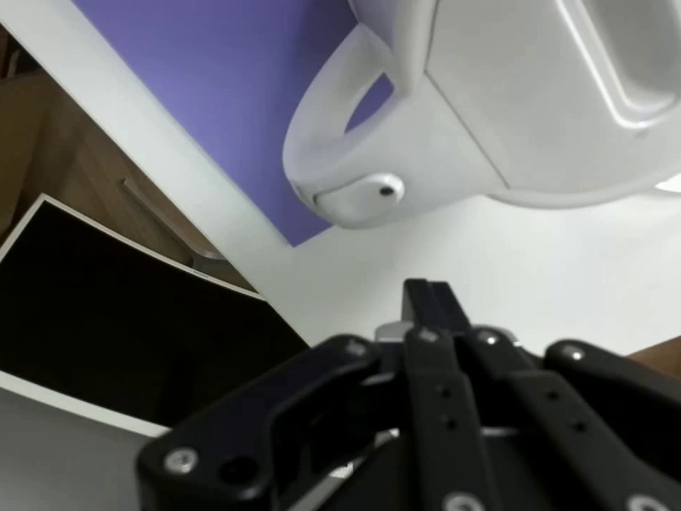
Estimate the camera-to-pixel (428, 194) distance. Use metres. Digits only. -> 0.175
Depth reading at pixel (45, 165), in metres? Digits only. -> 1.115
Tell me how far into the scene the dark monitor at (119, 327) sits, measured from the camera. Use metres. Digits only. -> 0.955
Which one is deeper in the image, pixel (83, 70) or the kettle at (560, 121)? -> pixel (83, 70)
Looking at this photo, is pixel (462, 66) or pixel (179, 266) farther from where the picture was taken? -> pixel (179, 266)
